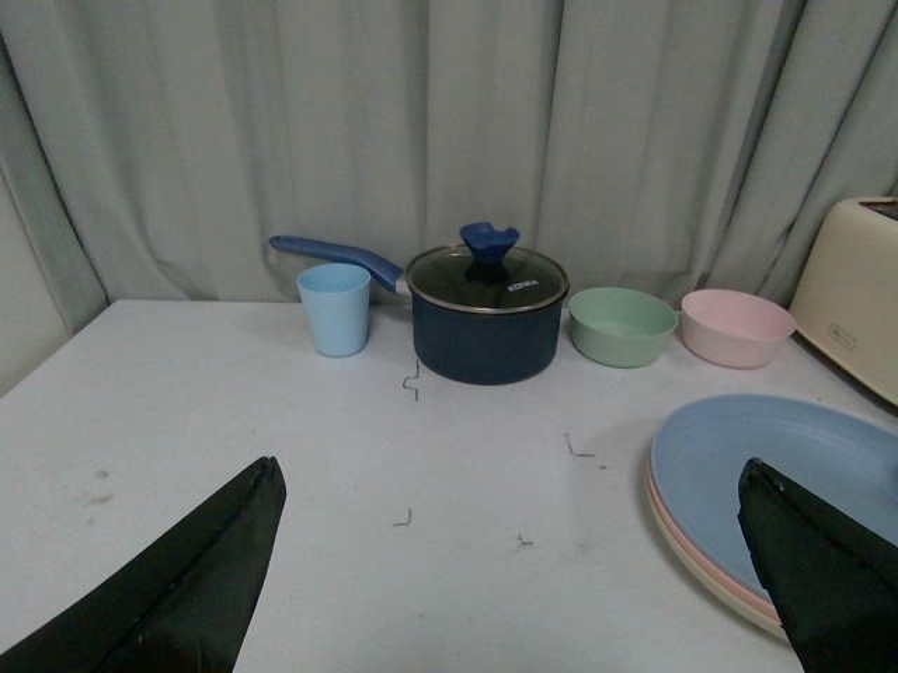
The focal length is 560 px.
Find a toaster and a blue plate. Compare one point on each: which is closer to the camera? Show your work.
Toaster: at (843, 309), depth ≈ 59.7 cm
Blue plate: at (839, 456), depth ≈ 46.5 cm
Depths: 46.5 < 59.7
Answer: blue plate
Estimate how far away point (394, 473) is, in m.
0.47
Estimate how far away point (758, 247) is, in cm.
66.5
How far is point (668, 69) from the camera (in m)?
0.56
